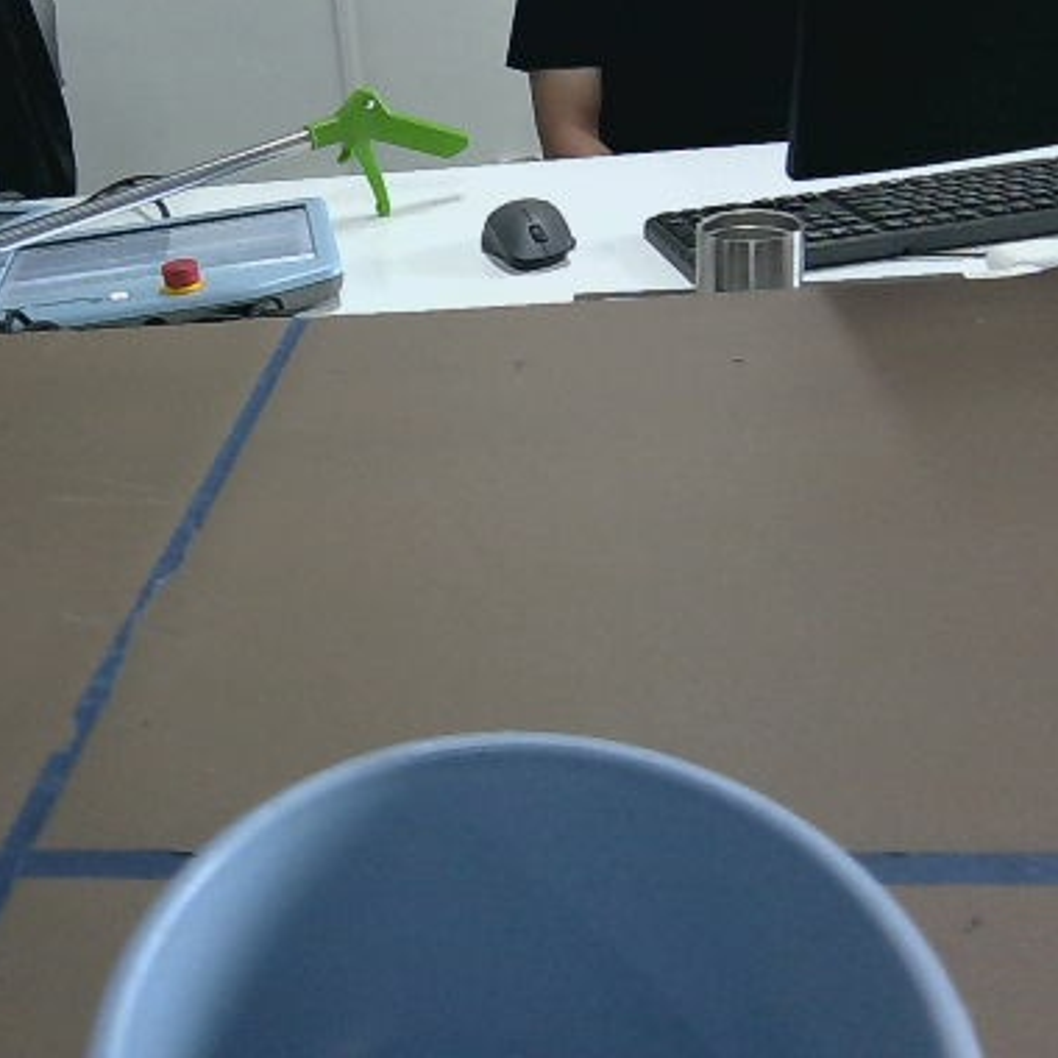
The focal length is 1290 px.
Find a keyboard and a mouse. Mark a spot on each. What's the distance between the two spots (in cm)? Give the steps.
Keyboard: pixel (950, 210), depth: about 99.9 cm
Mouse: pixel (533, 232), depth: about 105.0 cm
Gap in the image plane: about 31.9 cm
Depth gap = 105.0 - 99.9 = 5.1 cm
Straight-line distance = sqrt(gap in the image plane^2 + depth gap^2) = sqrt(31.9^2 + 5.1^2) = 32.3 cm
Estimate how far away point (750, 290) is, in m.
0.665
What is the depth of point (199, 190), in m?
1.273
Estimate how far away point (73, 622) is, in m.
0.453
